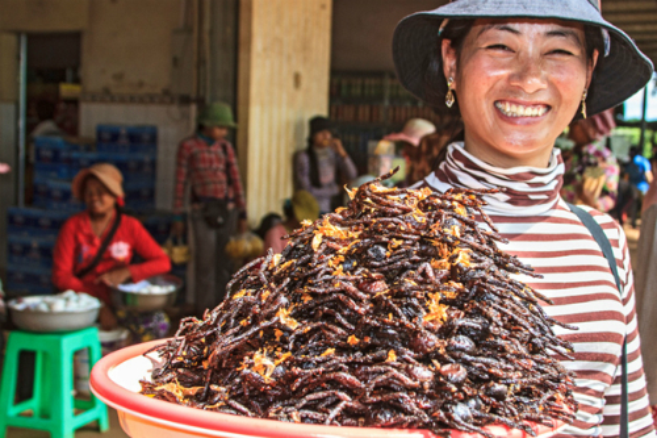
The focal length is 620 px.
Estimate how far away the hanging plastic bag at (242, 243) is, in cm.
602.7
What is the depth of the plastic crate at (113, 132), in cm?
700.4
